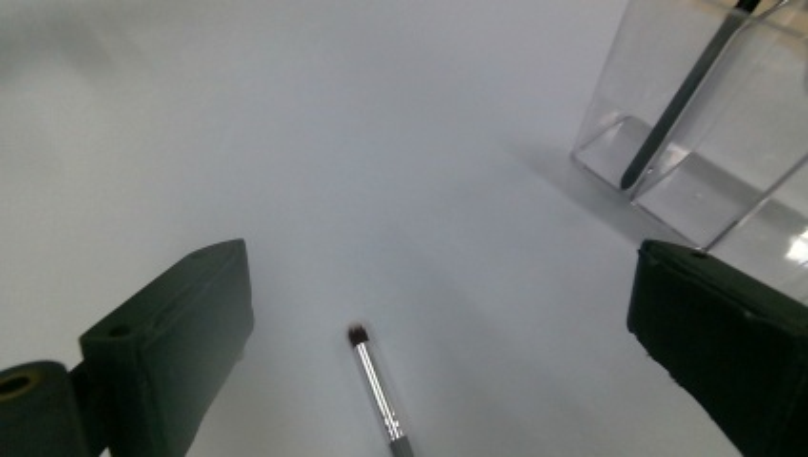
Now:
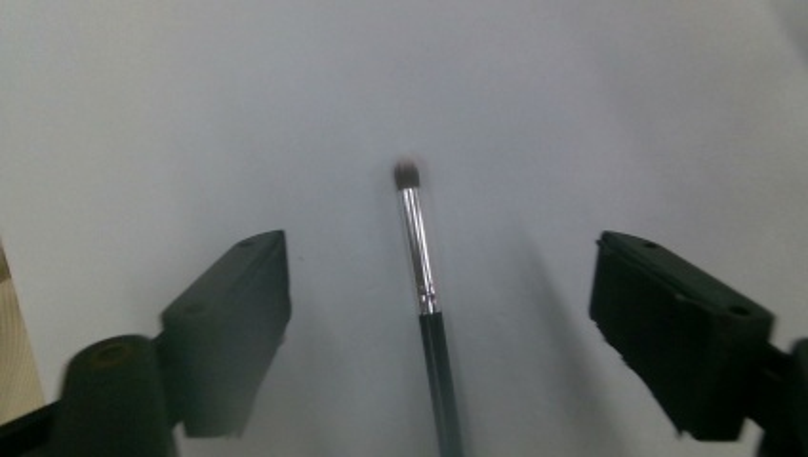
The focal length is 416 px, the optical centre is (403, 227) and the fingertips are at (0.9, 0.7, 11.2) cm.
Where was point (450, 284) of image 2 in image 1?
[410, 412]
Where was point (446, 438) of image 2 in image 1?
out of view
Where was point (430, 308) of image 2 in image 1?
[396, 436]
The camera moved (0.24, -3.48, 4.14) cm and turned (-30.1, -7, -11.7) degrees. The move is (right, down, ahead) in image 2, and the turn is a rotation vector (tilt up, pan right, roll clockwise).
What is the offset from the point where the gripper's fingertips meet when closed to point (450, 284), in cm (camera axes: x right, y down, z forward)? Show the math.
Match in image 1: (410, 412)
Lens distortion: small
Corrected for the turn = (410, 412) rotated by (30.1, 7, 11.7) degrees = (446, 187)
Parallax in y = 187 - 284 = -97 px
Pixels from centre = 187 - 227 = -40 px
Depth = (focal length * move down - pixels from centre * move ahead) / parallax = (416 * (-3.48) - (-40) * 4.14) / (-97) = (-1447.68 - (-165.6)) / (-97) = -1282.08 / (-97) = 13.2 cm
Right of the camera = (x - centre x) * depth / focal length = (450 - 403) * 13.2 / 416 = 1.5 cm
Down from the camera = (y - centre y) * depth / focal length = (284 - 227) * 13.2 / 416 = 1.8 cm
Offset = (right, down, depth) - fingertips = (1.5, 1.8, 13.2) - (0.9, 0.7, 11.2) = (0.6, 1.1, 2.0) cm
Between the fingers? no
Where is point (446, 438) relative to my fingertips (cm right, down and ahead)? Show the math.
Match in image 1: out of view, so can't triangulate
Depth by eye ≈ 13.1 cm
Right of the camera = (x - centre x) * depth / focal length = (446 - 403) * 13.1 / 416 = 1.4 cm
Down from the camera = (y - centre y) * depth / focal length = (438 - 227) * 13.1 / 416 = 6.6 cm
Offset = (right, down, depth) - fingertips = (1.4, 6.6, 13.1) - (0.9, 0.7, 11.2) = (0.5, 5.9, 1.9) cm
Between the fingers? no
